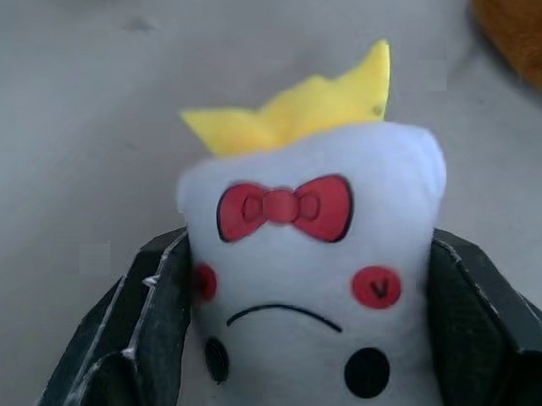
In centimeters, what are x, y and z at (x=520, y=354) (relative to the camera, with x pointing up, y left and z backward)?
(-2.3, -3.8, -5.8)

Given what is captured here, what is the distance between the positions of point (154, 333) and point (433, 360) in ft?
0.18

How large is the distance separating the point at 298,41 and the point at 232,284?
0.10 meters

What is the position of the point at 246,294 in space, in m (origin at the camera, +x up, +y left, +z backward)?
(-0.019, 0.005, -0.077)

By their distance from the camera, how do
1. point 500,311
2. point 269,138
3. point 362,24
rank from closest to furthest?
point 500,311
point 269,138
point 362,24

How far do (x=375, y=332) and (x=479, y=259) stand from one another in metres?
0.03

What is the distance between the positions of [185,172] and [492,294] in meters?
0.08

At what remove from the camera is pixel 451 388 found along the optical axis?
7.2 cm

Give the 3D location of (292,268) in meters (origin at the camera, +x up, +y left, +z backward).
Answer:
(-0.013, -0.004, -0.075)

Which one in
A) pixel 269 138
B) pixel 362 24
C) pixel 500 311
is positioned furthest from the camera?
pixel 362 24

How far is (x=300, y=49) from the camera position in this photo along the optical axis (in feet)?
0.45

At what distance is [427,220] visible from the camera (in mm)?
79

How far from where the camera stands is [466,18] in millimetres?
153

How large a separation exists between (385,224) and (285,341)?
30 millimetres

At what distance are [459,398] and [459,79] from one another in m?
0.11

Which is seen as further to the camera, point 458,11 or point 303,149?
point 458,11

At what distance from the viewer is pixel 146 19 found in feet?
0.43

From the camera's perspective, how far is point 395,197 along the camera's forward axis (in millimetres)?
76

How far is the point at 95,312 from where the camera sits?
6.5 cm

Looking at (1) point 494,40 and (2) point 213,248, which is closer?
(2) point 213,248

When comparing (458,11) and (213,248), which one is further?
(458,11)

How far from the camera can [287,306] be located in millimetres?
74

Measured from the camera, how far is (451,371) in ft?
0.23
